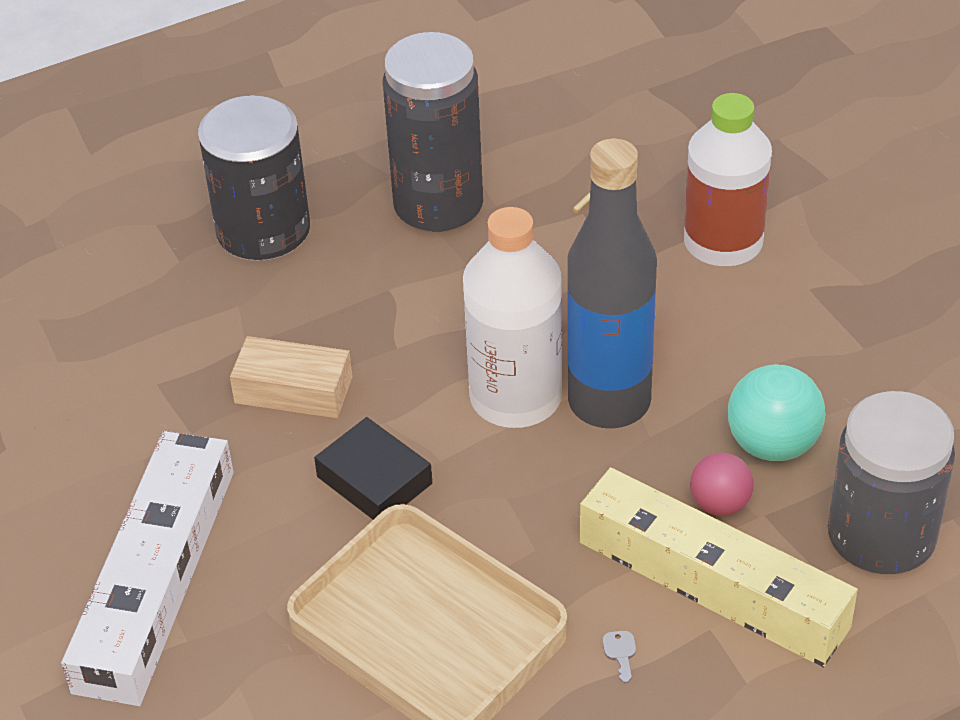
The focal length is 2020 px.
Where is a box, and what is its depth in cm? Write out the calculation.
Position in the image: (148, 569)
Edges: (110, 551), (188, 582)
Size in pixels = √((188 - 110)² + (582 - 551)²) = 84 px
Real size ≈ 5.5 cm
Distance from the camera = focal length × real size / size in pixels = 2020 × 5.5 / 84 = 132.3 cm
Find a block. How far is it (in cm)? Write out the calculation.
Position in the image: (291, 377)
Edges: (233, 368), (348, 385)
Size in pixels = √((348 - 233)² + (385 - 368)²) = 116 px
Real size ≈ 8.3 cm
Distance from the camera = focal length × real size / size in pixels = 2020 × 8.3 / 116 = 144.5 cm
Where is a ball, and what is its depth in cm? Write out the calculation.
Position in the image: (721, 484)
Edges: (690, 484), (753, 484)
Size in pixels = 753 - 690 = 63 px
Real size ≈ 4.2 cm
Distance from the camera = focal length × real size / size in pixels = 2020 × 4.2 / 63 = 134.7 cm
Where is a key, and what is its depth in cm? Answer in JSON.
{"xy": [620, 651], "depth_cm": 130.2}
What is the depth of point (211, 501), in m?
1.377
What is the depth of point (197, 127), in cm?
167.7
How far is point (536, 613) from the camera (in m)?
1.324
